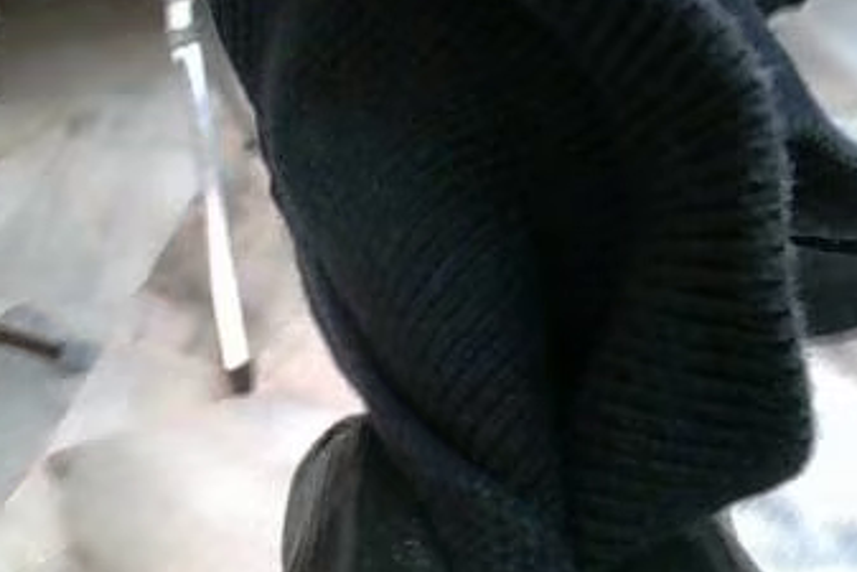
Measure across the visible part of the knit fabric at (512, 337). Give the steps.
True span ≈ 2.9 cm
Edge pixels: (355, 383), (790, 258)
Apparent span = √((790 - 355)² + (383 - 258)²) = 453 px
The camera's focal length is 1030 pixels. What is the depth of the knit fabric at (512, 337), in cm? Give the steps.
Distance = focal length · true span / apparent span = 1030 · 2.9 / 453 = 6.6 cm
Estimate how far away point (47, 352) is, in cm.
107.7
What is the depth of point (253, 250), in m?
1.212
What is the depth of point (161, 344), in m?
1.119
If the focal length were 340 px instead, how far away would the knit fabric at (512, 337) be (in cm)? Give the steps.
Distance = focal length · true span / apparent span = 340 · 2.9 / 453 = 2.2 cm
